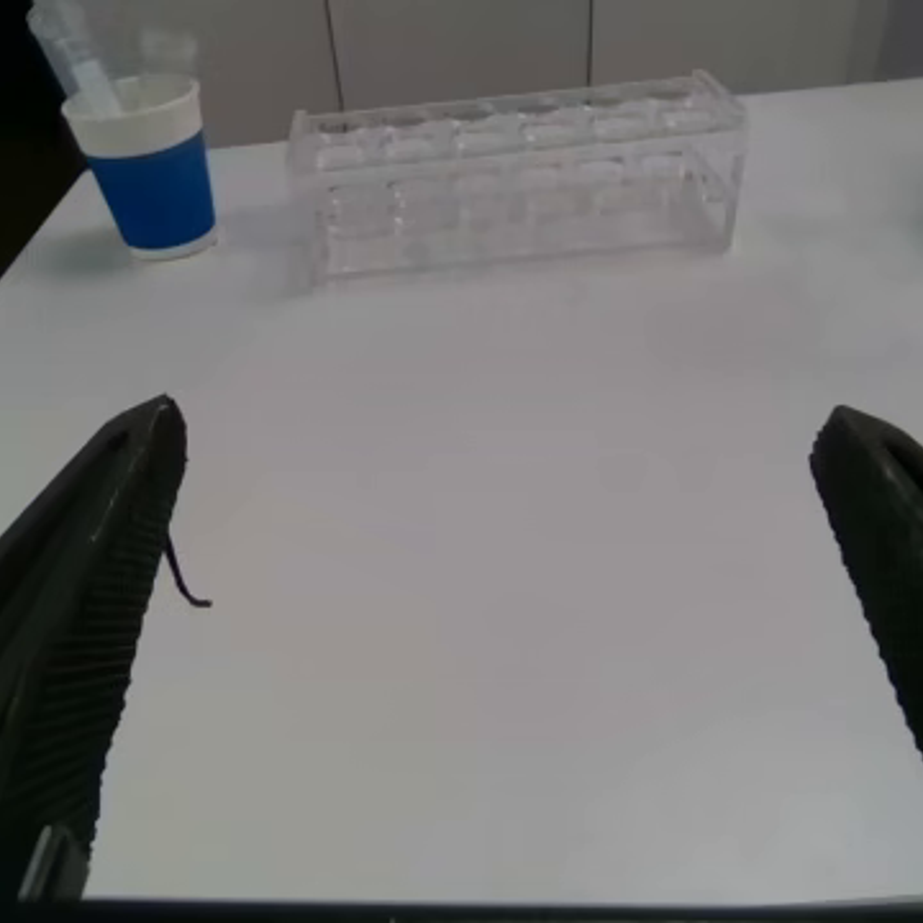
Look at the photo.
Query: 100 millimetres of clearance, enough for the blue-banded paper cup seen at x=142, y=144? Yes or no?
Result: Yes.
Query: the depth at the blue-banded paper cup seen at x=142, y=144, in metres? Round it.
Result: Close to 0.46 metres.
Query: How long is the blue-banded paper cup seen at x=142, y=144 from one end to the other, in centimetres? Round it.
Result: 10 centimetres end to end.
